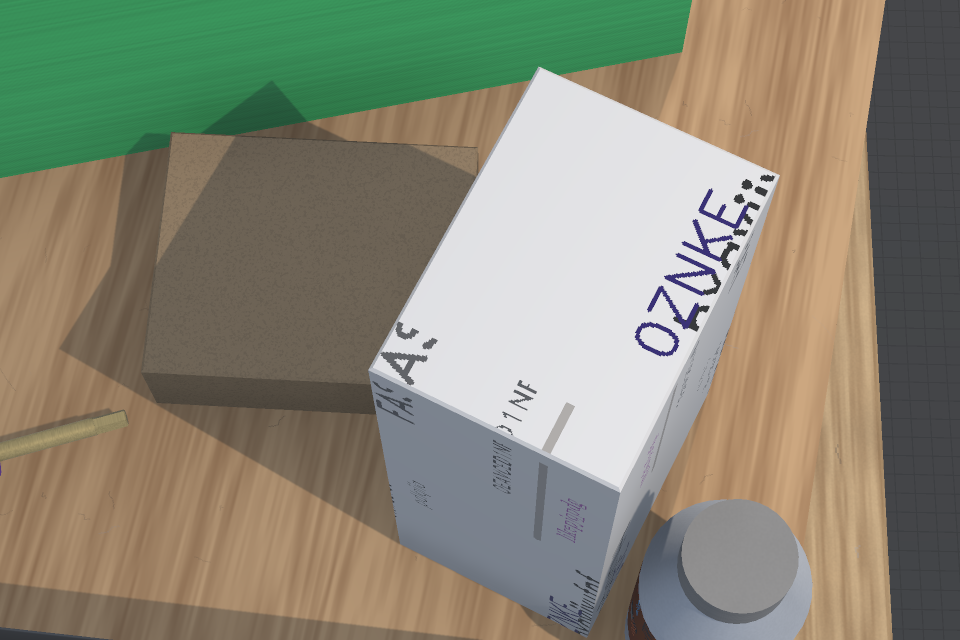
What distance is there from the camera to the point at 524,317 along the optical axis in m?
0.450

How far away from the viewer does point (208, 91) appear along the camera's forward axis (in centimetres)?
62.1

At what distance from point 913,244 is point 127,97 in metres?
1.014

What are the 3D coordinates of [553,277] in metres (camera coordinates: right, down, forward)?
(0.017, -0.010, 0.454)

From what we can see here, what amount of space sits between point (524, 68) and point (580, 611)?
19.0cm

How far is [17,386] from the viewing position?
62.2 cm

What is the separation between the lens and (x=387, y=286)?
23.57 inches

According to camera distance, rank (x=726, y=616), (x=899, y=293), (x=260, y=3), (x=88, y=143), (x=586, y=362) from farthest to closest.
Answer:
(x=899, y=293)
(x=88, y=143)
(x=260, y=3)
(x=726, y=616)
(x=586, y=362)

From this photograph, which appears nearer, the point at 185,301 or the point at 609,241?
the point at 609,241

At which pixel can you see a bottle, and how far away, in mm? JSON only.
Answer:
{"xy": [721, 577], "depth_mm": 497}

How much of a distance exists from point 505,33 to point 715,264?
0.193 metres

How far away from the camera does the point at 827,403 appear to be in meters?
0.618

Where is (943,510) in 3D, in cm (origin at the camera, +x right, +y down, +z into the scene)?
(34.5, 14.2, 144.8)

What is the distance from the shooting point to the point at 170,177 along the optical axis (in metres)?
0.612

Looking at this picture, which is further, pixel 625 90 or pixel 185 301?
pixel 625 90

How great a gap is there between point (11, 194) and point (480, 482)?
9.28 inches

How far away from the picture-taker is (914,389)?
1481 millimetres

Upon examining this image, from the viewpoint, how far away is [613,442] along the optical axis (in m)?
0.440
